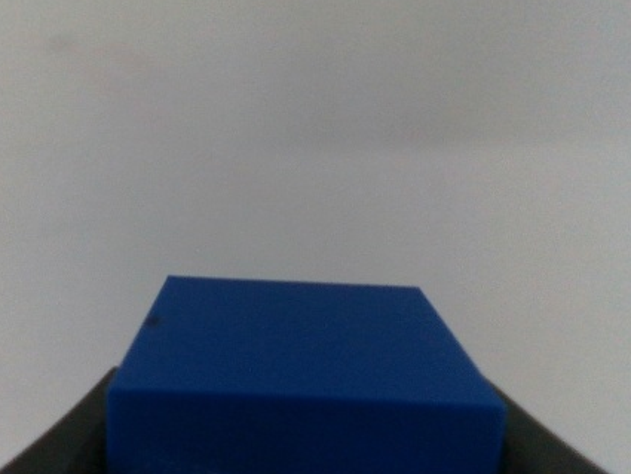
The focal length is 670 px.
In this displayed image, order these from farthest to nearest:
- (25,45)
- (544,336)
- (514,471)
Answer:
(544,336)
(25,45)
(514,471)

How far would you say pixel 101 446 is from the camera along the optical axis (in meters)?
0.088

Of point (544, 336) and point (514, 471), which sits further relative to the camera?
point (544, 336)

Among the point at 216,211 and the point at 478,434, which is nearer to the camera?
the point at 478,434

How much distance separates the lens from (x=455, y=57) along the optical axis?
0.225 m

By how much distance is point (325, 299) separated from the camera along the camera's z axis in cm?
14.7

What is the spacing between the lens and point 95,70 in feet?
0.704

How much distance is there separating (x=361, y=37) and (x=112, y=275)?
0.115 metres

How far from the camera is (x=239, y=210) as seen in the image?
22.6cm

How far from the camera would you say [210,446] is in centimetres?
9.4

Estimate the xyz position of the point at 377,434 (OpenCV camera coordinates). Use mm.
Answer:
(9, 29, 99)

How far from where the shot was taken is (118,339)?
22.9cm

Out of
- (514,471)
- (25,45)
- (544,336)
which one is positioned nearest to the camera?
(514,471)

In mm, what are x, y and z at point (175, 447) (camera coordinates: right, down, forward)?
(-20, 30, 93)

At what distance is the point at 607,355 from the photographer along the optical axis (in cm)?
24.7

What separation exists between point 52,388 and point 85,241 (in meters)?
0.054

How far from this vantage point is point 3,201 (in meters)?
0.217

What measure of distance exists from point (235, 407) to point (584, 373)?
18.7 cm

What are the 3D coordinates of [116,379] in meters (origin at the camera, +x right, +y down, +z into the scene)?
(-0.028, 0.020, 0.094)

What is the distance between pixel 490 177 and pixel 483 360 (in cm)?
6.4

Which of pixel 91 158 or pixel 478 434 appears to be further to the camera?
pixel 91 158

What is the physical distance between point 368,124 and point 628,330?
0.116m

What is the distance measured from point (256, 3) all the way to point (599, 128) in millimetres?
120
